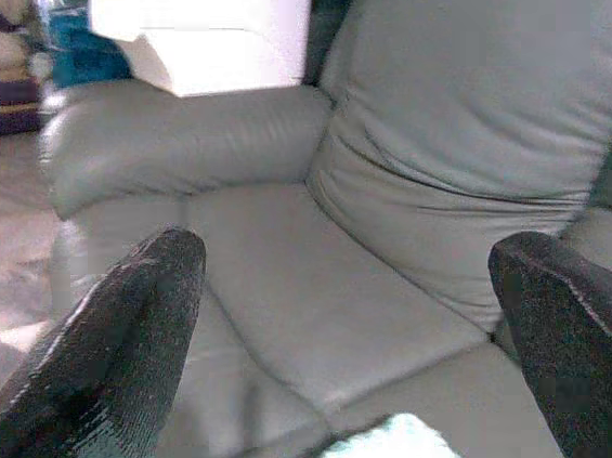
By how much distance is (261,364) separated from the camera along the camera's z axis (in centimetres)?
56.3

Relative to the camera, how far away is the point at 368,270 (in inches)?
28.55

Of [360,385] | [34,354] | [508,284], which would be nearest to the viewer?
[34,354]

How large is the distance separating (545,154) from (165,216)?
619 mm

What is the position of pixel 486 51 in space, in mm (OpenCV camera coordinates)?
(247, -242, 593)

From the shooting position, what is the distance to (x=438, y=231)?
2.279 ft

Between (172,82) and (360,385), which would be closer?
(360,385)

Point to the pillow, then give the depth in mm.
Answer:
[395,443], 394 mm

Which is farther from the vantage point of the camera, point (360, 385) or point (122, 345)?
point (360, 385)

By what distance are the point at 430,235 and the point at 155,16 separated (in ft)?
2.052

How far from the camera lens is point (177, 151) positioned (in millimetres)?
832

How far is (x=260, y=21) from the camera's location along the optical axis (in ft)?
3.054

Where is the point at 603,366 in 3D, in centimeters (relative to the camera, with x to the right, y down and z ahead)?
(4.4, 2.0, 6.5)

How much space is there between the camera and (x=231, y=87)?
959mm

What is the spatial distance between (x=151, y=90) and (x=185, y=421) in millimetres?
740

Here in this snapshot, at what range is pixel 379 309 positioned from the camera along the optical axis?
649mm

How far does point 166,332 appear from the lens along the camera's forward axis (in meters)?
0.079

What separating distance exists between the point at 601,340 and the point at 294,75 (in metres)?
1.056
